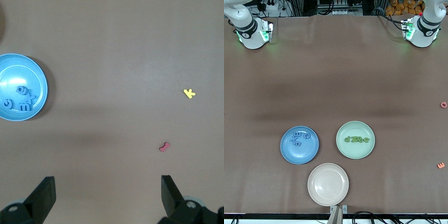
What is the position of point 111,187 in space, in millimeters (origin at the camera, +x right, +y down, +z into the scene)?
(-1, 246, 590)

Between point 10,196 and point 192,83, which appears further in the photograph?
point 10,196

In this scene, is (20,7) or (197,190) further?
(197,190)

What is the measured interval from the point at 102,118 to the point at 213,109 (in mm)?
344

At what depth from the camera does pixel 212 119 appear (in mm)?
549

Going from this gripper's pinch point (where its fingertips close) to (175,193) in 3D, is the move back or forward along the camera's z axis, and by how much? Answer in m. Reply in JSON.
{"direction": "back", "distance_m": 0.048}

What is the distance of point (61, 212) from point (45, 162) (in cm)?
18.2

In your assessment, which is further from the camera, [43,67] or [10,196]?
[10,196]

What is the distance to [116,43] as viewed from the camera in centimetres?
54.0

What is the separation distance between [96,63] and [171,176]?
1.412 feet

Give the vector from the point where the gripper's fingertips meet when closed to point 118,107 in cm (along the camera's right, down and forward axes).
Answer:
(2.3, -7.3, 39.7)

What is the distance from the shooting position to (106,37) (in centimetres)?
53.9

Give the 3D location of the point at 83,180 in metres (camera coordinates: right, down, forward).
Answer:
(-0.094, 0.225, 0.593)

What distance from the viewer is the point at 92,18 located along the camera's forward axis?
21.06 inches

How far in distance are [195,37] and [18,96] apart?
0.566m

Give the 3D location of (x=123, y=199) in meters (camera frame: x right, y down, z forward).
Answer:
(0.038, 0.290, 0.593)

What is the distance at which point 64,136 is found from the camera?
0.579m

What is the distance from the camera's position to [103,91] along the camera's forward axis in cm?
55.7

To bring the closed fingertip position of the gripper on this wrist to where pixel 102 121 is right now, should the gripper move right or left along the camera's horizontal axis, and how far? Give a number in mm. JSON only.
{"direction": "left", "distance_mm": 26}

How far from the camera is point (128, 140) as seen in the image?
1.871 feet

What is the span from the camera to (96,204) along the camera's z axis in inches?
23.62

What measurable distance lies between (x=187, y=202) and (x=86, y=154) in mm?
501

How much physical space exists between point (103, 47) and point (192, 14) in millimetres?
281

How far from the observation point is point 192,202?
10.3 cm

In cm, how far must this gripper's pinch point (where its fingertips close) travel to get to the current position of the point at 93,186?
47.0
